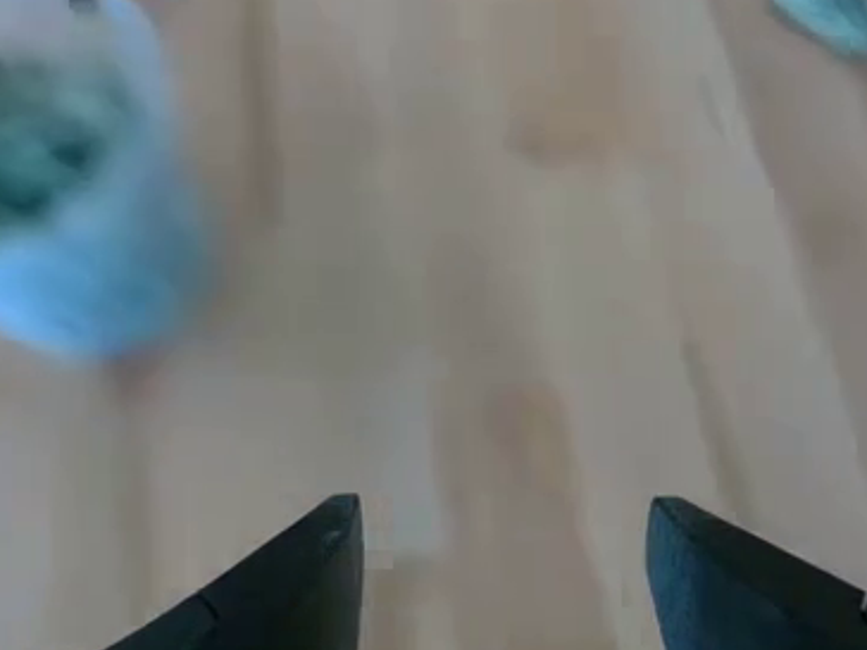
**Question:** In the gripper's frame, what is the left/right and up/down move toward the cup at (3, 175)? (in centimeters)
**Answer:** Move the gripper 12.8 cm left and 4.1 cm up.

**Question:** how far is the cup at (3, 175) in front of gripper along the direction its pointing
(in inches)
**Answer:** 4.7 in along the approach axis.

